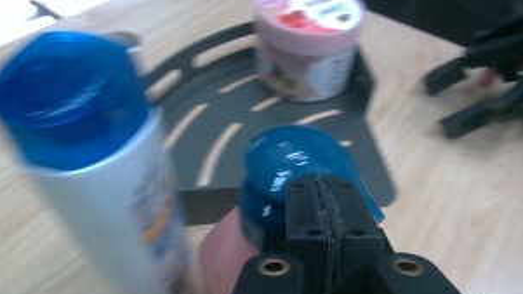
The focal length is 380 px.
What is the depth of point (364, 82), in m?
0.346
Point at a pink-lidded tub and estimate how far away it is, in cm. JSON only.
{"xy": [310, 39], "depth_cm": 30.4}
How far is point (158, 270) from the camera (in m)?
0.169
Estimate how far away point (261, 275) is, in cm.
7.0
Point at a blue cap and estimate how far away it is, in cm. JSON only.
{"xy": [77, 115], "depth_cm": 9.9}
